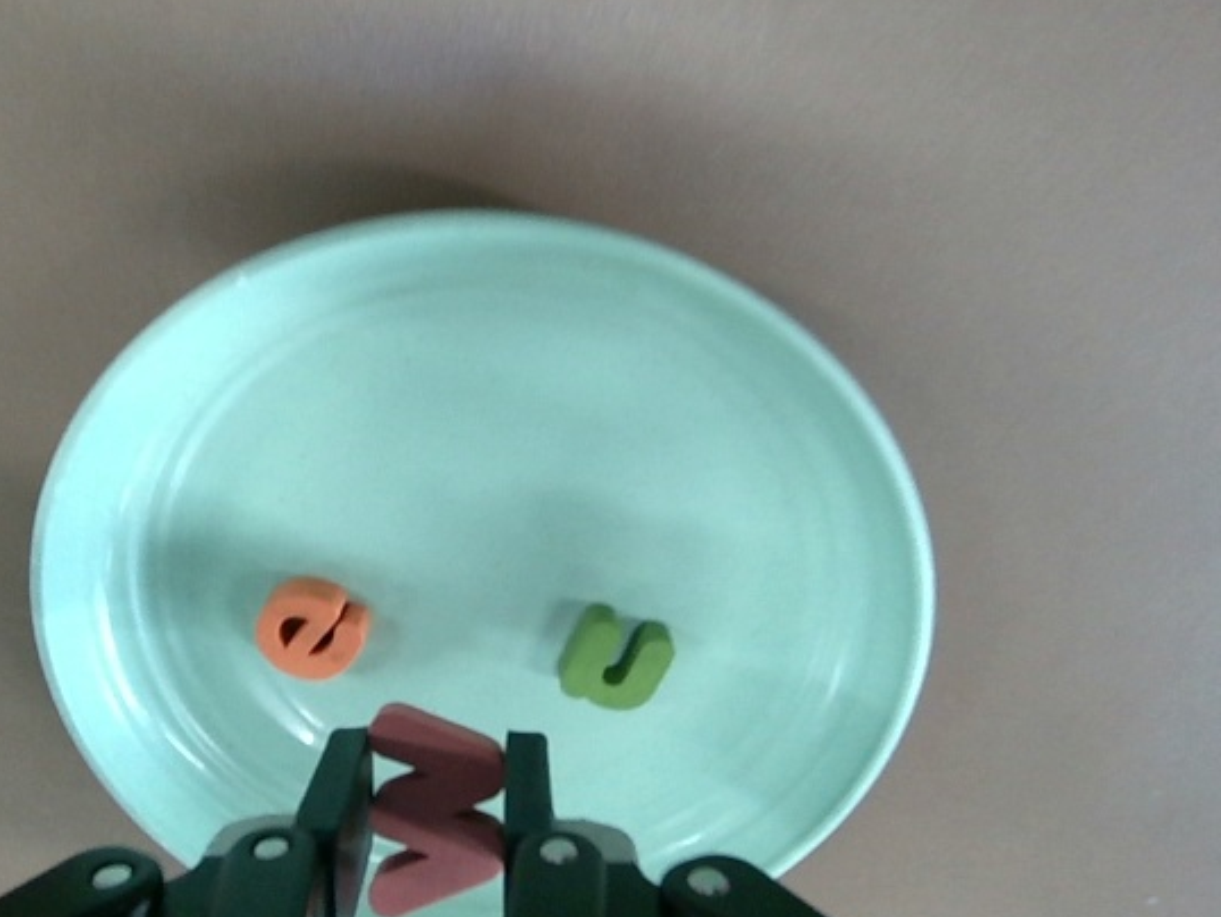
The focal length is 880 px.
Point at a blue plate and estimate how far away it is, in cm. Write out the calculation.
Position in the image: (491, 421)
Edge pixels: (38, 528), (929, 554)
Apparent size = √((929 - 38)² + (554 - 528)²) = 891 px
Actual size ≈ 18.5 cm
Depth = focal length × actual size / apparent size = 880 × 18.5 / 891 = 18.3 cm
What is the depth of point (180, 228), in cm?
18.4
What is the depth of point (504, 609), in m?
0.217
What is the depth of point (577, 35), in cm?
16.7
